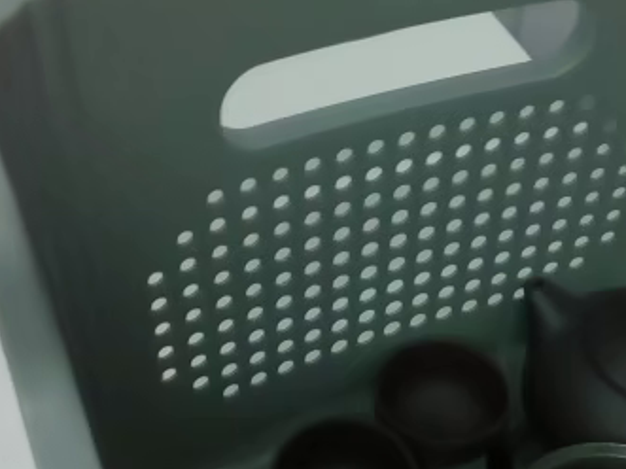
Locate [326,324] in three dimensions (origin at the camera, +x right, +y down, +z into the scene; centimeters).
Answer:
(0.4, 2.9, 36.8)

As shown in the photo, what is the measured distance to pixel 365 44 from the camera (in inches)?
22.50

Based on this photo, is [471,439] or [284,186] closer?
[284,186]

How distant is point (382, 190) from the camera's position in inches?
13.54

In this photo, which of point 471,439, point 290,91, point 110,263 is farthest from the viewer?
point 290,91

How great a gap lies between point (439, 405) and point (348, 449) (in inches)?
1.41

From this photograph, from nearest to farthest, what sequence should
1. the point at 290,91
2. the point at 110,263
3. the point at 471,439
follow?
1. the point at 110,263
2. the point at 471,439
3. the point at 290,91

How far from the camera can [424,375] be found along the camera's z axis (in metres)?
0.392

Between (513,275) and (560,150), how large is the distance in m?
0.050

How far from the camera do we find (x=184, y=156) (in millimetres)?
301

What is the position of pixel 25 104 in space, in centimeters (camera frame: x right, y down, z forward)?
(-6.1, -2.7, 25.6)

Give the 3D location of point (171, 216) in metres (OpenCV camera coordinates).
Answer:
(-0.037, -0.005, 0.309)

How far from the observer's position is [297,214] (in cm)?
33.1

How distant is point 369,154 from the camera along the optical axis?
1.097 feet

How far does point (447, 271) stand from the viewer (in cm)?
37.9

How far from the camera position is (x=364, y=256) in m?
0.357

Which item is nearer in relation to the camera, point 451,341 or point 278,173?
point 278,173

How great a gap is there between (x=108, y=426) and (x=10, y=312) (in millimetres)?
139

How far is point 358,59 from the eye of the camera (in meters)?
0.564

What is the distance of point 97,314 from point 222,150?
55 millimetres

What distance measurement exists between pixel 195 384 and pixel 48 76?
13.1 centimetres

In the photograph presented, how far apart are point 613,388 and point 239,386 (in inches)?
4.76

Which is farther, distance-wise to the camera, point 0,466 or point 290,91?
point 290,91
